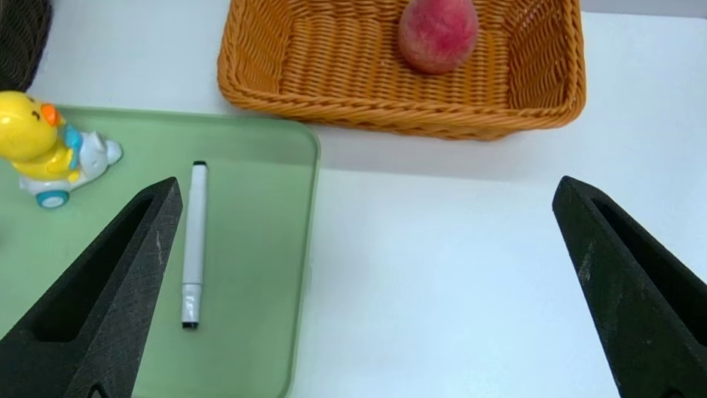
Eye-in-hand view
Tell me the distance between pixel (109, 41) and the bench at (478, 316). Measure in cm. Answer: 47.1 centimetres
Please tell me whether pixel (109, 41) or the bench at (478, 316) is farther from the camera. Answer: pixel (109, 41)
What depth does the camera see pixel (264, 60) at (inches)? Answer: 18.3 inches
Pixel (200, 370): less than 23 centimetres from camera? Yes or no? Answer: no
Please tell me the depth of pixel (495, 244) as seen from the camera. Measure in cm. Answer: 43.5 centimetres
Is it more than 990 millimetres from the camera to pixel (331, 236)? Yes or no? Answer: no
